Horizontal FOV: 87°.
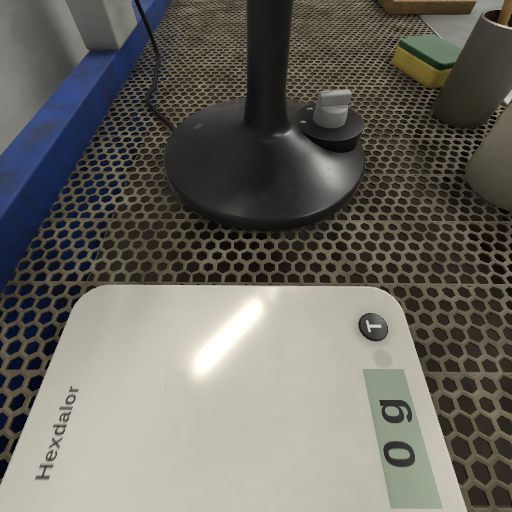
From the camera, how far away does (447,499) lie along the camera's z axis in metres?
0.12

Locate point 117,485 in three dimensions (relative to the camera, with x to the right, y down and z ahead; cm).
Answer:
(-6.6, 10.9, 12.7)

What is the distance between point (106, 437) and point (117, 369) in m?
0.03

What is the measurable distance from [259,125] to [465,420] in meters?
0.32

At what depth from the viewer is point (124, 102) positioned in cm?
38.8

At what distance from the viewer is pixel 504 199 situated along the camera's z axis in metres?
0.24

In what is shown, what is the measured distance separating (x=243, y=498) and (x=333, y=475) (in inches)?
1.74

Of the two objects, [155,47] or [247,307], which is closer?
[247,307]

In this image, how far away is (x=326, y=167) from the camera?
24.7cm

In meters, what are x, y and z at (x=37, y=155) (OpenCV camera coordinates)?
(-0.196, -0.090, 0.240)

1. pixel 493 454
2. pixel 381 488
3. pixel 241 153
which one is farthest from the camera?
pixel 241 153

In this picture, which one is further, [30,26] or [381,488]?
[30,26]

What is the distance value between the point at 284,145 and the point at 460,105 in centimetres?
23.1

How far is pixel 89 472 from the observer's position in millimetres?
129

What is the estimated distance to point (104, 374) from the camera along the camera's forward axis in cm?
15.3

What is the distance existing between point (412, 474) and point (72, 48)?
0.64 meters

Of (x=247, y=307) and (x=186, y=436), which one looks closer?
(x=186, y=436)

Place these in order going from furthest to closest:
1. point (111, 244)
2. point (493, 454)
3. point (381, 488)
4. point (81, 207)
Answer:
point (111, 244), point (81, 207), point (493, 454), point (381, 488)

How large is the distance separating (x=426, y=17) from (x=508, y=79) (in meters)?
0.41

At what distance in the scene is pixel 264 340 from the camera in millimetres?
165

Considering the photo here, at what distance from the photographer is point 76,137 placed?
28.4 centimetres

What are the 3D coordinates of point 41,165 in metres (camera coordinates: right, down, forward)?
(-0.191, -0.081, 0.238)

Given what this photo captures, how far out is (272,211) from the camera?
226 millimetres
